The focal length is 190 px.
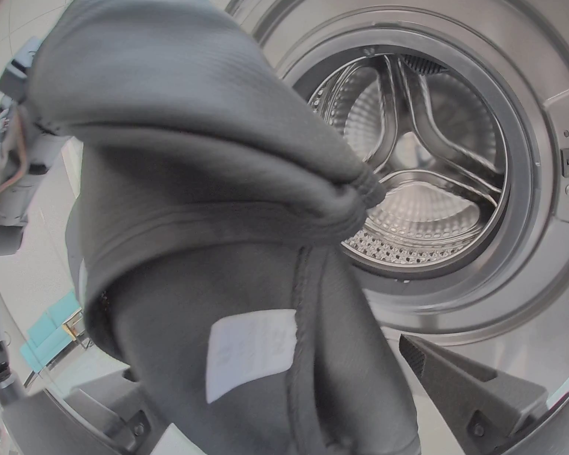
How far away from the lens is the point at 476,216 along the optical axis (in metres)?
0.30

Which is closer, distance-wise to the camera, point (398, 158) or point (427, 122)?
point (427, 122)

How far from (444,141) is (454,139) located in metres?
0.02

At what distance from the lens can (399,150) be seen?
368 millimetres

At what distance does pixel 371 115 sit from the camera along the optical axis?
0.39m

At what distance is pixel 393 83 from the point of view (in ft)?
1.03

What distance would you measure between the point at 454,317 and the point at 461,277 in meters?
0.06

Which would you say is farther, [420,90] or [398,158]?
[398,158]

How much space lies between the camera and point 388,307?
232 mm

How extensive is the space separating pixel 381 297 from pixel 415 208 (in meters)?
0.29

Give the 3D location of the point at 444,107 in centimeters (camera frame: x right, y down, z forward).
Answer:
(30.8, -24.8, 26.8)

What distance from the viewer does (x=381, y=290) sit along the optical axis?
24.1 centimetres

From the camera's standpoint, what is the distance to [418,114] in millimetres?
300

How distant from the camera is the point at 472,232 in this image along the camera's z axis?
0.31 meters

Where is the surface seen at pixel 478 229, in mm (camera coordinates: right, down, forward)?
(425, -3, 300)

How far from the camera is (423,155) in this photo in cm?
33.7

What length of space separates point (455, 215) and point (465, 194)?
5.5 centimetres

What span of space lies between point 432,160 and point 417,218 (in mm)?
147

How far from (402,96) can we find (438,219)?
28.9 cm

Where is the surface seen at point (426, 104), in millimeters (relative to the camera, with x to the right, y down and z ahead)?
(274, -254, 284)
